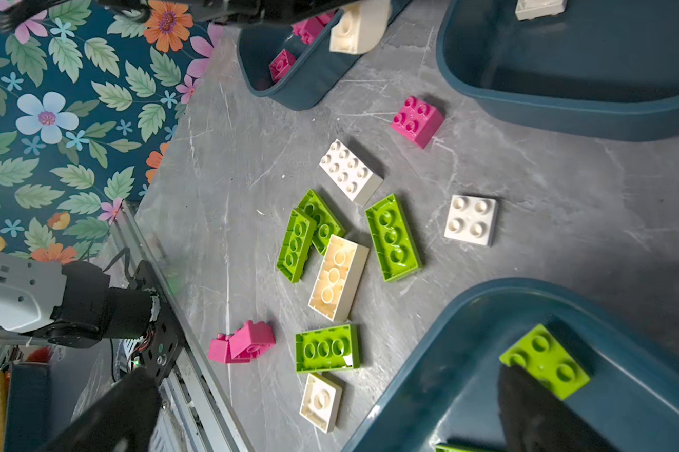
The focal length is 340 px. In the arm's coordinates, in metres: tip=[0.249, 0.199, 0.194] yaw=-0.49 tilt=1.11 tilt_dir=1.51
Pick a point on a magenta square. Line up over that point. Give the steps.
Magenta square: at (419, 119)
Going straight down, the gripper lands at: (501, 379)
Error right in the image ≈ -0.015 m
Error up in the image ≈ 0.185 m
Image right, in the arm's axes = (cos(yaw), sin(yaw)) = (cos(-0.49), sin(-0.49)) = (0.882, -0.471)
Image up, in the arm's axes = (-sin(yaw), cos(yaw)) = (0.471, 0.882)
Move = error right × image right + error up × image up = -0.015 × (0.882, -0.471) + 0.185 × (0.471, 0.882) = (0.074, 0.170) m
New position = tip + move = (0.249, 0.199) + (0.074, 0.170) = (0.323, 0.369) m
Distance to move = √(0.074² + 0.170²) = 0.185 m
Lined up before the move (within 0.02 m)? 0.185 ≥ 0.02, so no
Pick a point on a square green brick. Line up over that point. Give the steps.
Square green brick: at (539, 354)
Going straight down, the gripper lands at: (501, 379)
Error right in the image ≈ 0.029 m
Error up in the image ≈ 0.011 m
Image right, in the arm's axes = (cos(yaw), sin(yaw)) = (cos(-0.49), sin(-0.49)) = (0.882, -0.471)
Image up, in the arm's axes = (-sin(yaw), cos(yaw)) = (0.471, 0.882)
Move = error right × image right + error up × image up = 0.029 × (0.882, -0.471) + 0.011 × (0.471, 0.882) = (0.031, -0.004) m
New position = tip + move = (0.249, 0.199) + (0.031, -0.004) = (0.280, 0.195) m
Distance to move = √(0.031² + (-0.004)²) = 0.031 m
Lined up before the move (within 0.02 m)? 0.031 ≥ 0.02, so no
